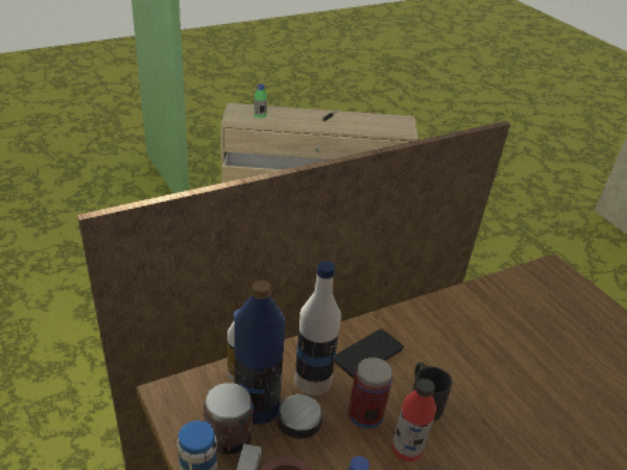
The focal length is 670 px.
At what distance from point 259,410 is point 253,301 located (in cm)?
24.5

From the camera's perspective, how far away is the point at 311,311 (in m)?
1.196

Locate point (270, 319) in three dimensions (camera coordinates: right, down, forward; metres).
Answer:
(-0.072, 0.143, 1.100)

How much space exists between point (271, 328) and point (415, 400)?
0.903ft

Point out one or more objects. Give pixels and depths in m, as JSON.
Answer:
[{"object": "bottle", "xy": [318, 335], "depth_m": 1.206}, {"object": "jar", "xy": [370, 393], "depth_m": 1.183}]

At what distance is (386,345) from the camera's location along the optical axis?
1.426m

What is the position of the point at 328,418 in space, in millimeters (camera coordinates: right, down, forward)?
(29, 356, 1261)

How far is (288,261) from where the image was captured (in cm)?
170.4

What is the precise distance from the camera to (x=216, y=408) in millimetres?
1127

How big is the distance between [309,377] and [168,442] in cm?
29.5

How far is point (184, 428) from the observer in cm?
108.1

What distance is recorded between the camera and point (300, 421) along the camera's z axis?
1207 millimetres

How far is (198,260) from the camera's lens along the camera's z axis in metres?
1.553

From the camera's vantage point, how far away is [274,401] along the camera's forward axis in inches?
47.95
